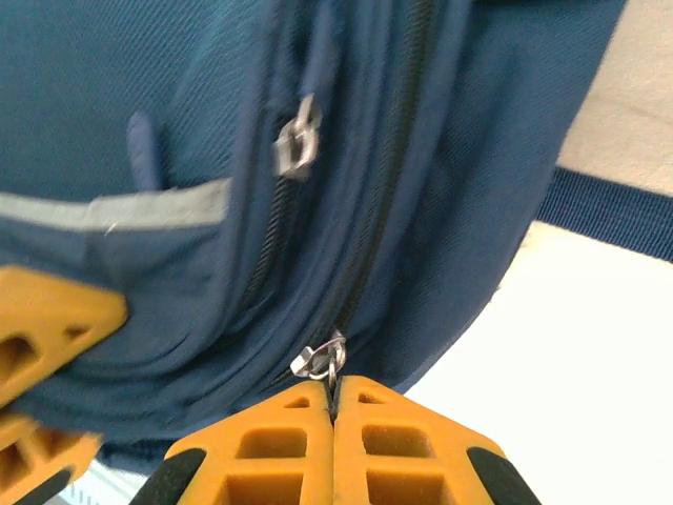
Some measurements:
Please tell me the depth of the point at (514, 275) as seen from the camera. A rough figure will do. 0.18 m
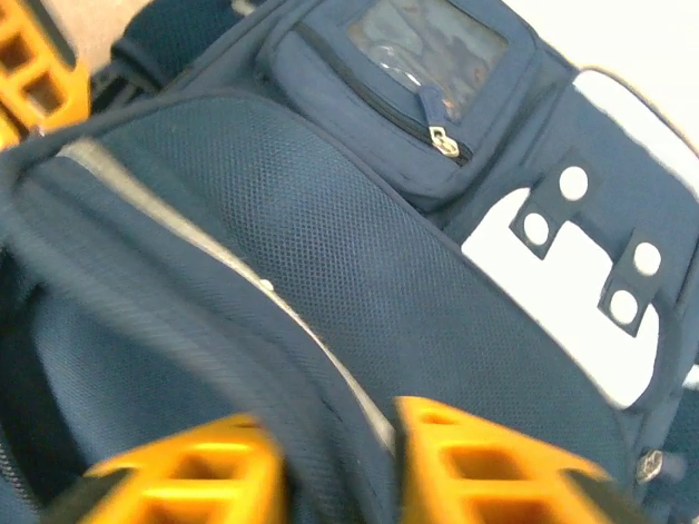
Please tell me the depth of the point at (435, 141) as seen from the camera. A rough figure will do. 0.22 m
